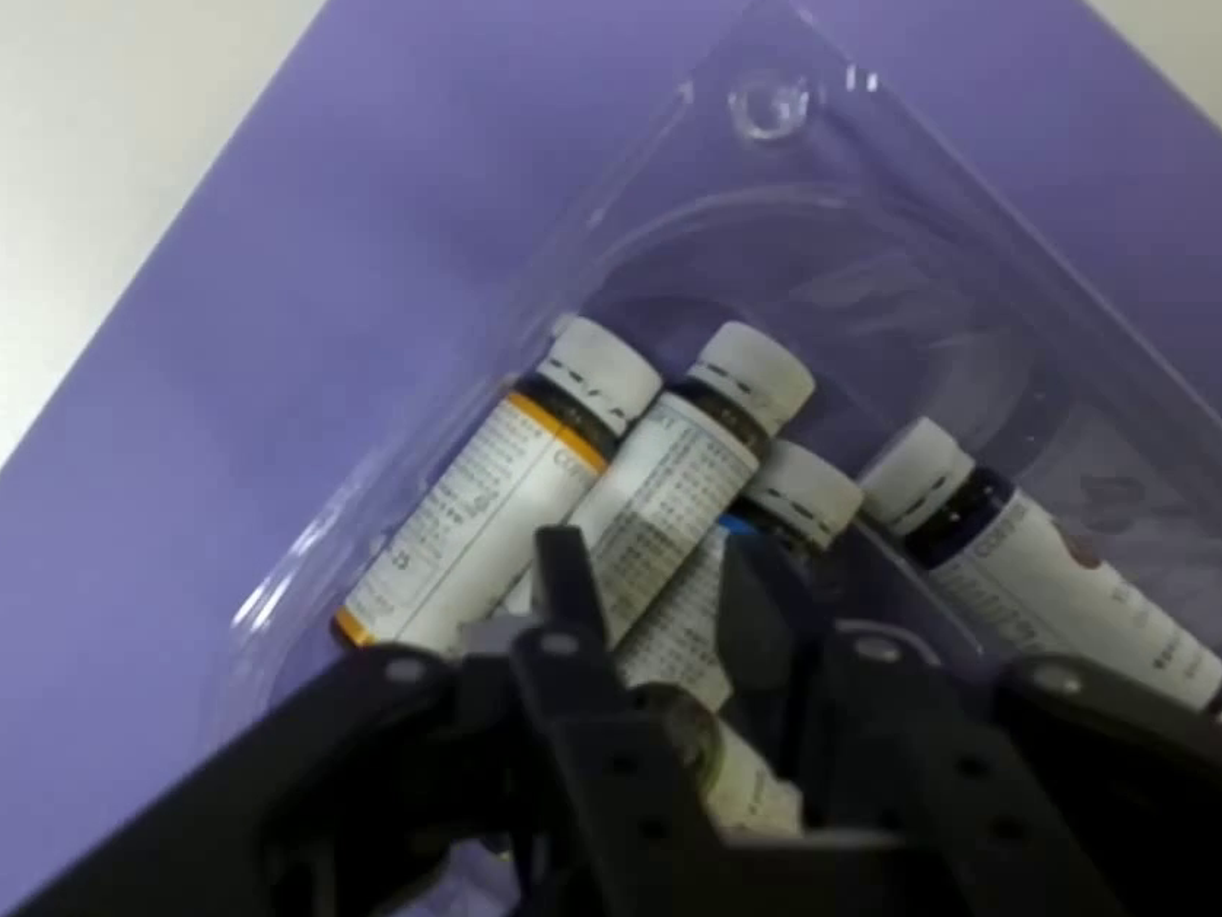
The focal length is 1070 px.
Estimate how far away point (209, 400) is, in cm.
21.3
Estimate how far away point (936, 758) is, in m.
0.099
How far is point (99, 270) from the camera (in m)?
0.209
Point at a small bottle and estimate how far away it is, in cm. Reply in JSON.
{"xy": [990, 547], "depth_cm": 20.9}
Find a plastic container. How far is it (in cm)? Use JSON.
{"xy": [795, 219], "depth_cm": 22.2}
